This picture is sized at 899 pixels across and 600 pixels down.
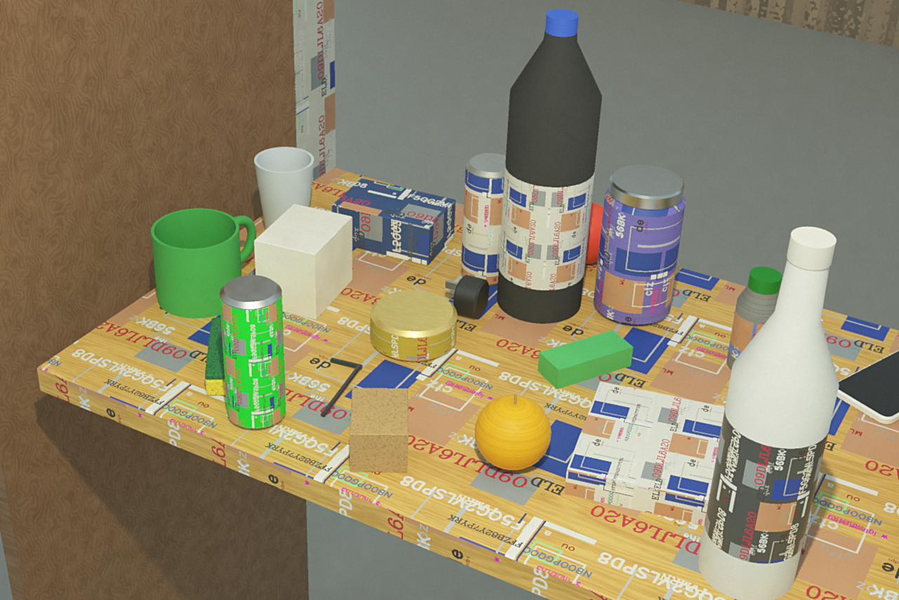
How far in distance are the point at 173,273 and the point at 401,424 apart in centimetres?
32.2

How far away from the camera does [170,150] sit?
145.5cm

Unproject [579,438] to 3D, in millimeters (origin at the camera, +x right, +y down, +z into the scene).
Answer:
(112, 120, 1160)

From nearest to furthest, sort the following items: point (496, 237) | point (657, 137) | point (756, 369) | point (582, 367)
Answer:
point (756, 369) < point (582, 367) < point (496, 237) < point (657, 137)

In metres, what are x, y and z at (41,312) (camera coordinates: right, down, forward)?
(-0.410, 0.013, 1.345)

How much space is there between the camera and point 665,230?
4.275 ft

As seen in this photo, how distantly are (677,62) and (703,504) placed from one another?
3171mm

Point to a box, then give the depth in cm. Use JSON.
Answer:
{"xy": [307, 258], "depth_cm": 131.8}

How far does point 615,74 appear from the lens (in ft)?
13.126

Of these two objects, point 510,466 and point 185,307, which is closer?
point 510,466

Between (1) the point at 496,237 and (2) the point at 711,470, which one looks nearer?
(2) the point at 711,470

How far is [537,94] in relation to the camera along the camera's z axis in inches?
48.94

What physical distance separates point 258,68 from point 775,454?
0.843 meters

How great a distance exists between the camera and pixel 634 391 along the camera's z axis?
1.222 metres

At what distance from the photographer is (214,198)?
5.098 ft

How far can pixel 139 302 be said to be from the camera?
1.369m

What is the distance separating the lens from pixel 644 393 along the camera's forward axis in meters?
1.220

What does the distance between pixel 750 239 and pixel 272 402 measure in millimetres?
2169
